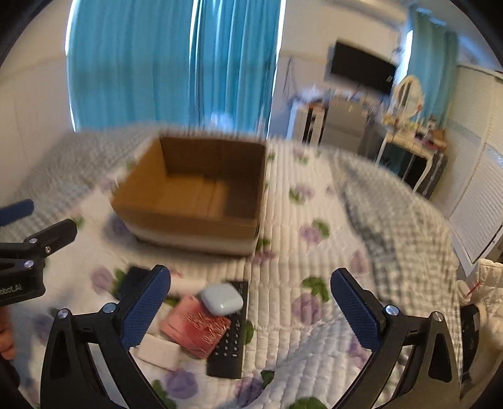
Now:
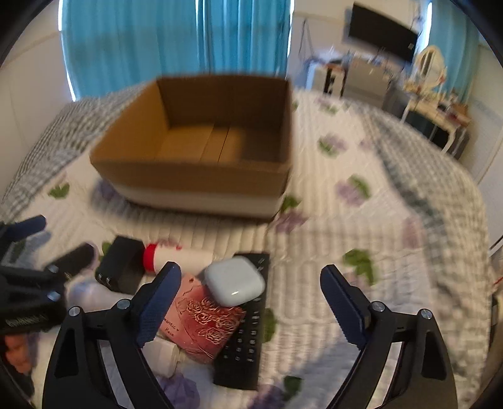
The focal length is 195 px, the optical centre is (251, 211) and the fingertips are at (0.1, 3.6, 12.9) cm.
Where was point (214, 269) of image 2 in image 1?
[207, 290]
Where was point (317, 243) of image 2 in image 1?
[283, 273]
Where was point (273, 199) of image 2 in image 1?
[249, 242]
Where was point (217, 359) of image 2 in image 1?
[210, 355]
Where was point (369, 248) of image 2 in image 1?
[323, 275]
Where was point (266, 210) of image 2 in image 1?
[244, 250]
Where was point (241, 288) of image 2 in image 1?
[227, 303]
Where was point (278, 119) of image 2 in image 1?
[255, 176]
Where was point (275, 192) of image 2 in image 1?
[250, 237]
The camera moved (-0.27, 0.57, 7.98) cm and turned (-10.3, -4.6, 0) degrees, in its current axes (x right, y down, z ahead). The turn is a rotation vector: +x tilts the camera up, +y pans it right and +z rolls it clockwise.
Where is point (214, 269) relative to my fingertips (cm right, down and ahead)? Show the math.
In image 1: (207, 290)
Lens distortion: too large to triangulate
Estimated depth: about 17.0 cm
Right of the camera: about -3.3 cm
Down from the camera: about 5.2 cm
Offset = (right, down, depth) - fingertips = (-3.3, 5.2, 17.0) - (0.1, 3.6, 12.9) = (-3.4, 1.6, 4.1) cm
Is that point where the fingertips would close? no
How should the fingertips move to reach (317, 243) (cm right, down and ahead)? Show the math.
In image 1: (283, 273)
Lens distortion: too large to triangulate
Estimated depth: about 19.7 cm
Right of the camera: about 7.1 cm
Down from the camera: about 3.4 cm
Offset = (right, down, depth) - fingertips = (7.1, 3.4, 19.7) - (0.1, 3.6, 12.9) = (7.0, -0.2, 6.8) cm
Is that point where the fingertips would close? no
